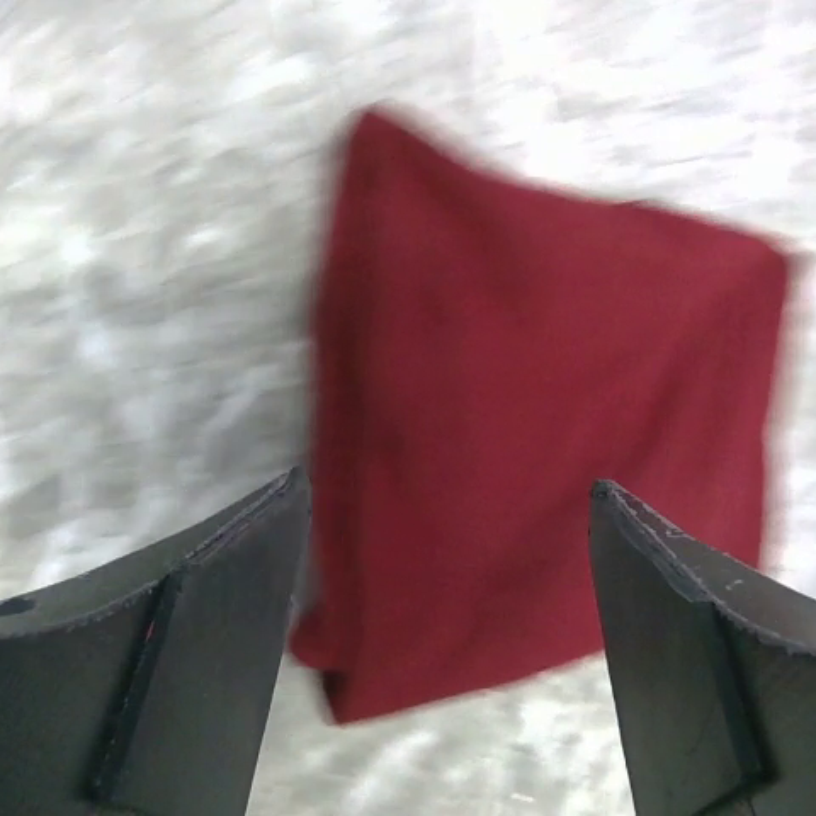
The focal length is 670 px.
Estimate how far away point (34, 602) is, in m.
0.077
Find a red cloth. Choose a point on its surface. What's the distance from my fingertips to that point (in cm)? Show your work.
Where the fingertips would meet: at (447, 491), depth: about 14.9 cm
Red cloth: at (527, 344), depth: about 27.9 cm
Ahead = object depth - fingertip depth = 27.9 - 14.9 = 13.0 cm
Right of the fingertips: about 2.9 cm
Down from the fingertips: about -4.6 cm
Distance = sqrt(ahead^2 + right^2 + down^2) = sqrt(13.0^2 + 2.9^2 + (-4.6)^2) = 14.1 cm
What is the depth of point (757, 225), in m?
0.388
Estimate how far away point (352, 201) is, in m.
0.229
